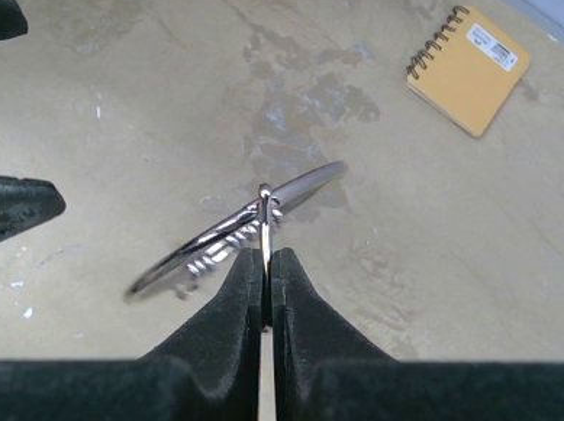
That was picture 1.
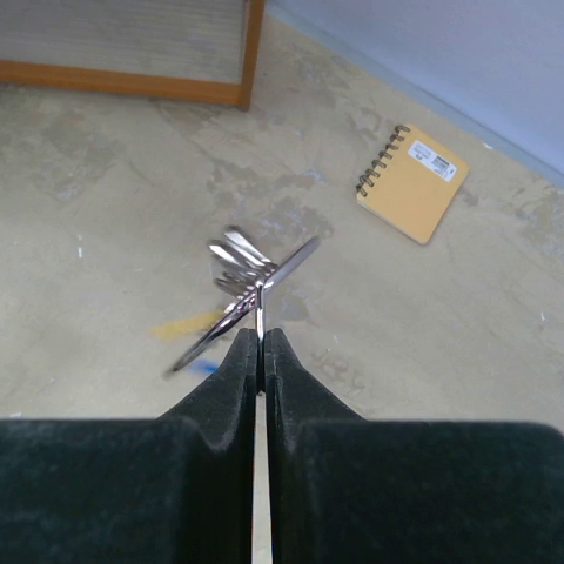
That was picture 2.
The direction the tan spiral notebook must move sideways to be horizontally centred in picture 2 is left.
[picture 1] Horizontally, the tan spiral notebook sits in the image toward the right.
